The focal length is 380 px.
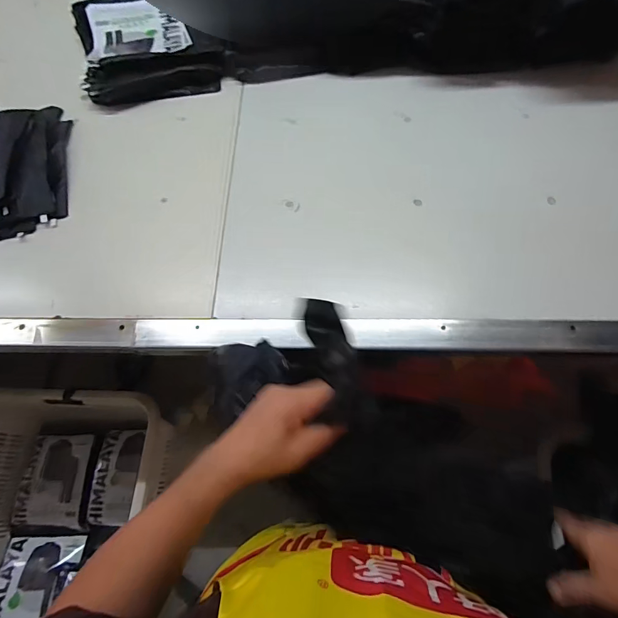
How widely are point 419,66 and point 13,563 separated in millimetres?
1658

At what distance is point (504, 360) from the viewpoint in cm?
130.7

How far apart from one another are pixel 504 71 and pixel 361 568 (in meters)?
0.966

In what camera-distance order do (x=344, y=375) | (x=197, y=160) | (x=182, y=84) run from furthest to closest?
(x=182, y=84)
(x=197, y=160)
(x=344, y=375)

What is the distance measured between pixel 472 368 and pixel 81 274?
1.233 meters

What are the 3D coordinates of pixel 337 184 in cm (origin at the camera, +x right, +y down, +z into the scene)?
(5.7, -25.0, 75.5)

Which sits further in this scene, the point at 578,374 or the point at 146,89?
the point at 578,374

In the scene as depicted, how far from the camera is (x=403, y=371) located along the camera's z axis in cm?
143.2

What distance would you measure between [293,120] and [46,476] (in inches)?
46.41

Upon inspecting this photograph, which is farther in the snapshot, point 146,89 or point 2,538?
point 2,538

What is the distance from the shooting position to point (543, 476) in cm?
91.6

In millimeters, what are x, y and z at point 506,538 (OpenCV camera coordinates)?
(435, 506, 831)

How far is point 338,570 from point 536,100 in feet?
3.068

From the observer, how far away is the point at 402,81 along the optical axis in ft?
2.681

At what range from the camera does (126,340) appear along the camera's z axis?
2.020ft

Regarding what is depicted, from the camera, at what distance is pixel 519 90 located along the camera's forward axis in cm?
80.0

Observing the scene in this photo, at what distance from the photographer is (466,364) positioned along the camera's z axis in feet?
4.455

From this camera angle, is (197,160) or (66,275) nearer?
(66,275)

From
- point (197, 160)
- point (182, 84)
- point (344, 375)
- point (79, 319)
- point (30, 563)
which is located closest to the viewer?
point (344, 375)

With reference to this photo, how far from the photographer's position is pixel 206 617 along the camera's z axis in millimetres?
259

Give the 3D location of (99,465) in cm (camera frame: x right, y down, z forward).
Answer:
(-63.3, 47.4, 114.0)

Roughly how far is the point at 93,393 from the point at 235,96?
0.852m

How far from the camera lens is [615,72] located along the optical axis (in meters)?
0.798
